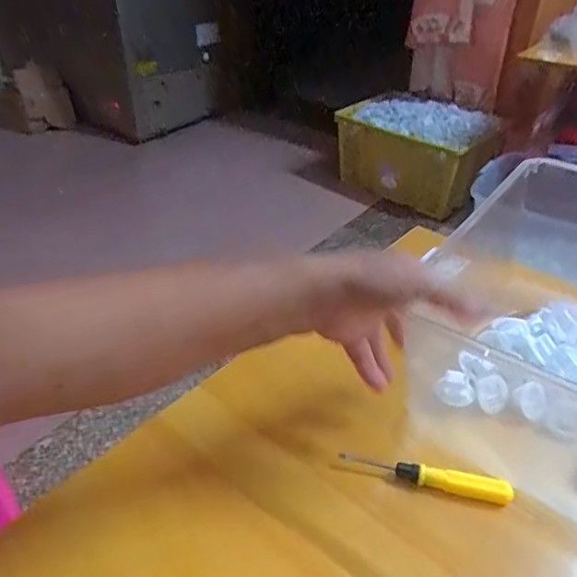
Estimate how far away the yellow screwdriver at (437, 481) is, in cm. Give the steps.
Edge pixels: (339, 456), (514, 495)
Actual span across the view ≈ 13.7 cm
Span in the image = √((514 - 339)² + (495 - 456)²) = 179 px
Focal length ≈ 530 px
Distance from the camera = focal length × actual span / span in the image = 530 × 13.7 / 179 = 40.6 cm
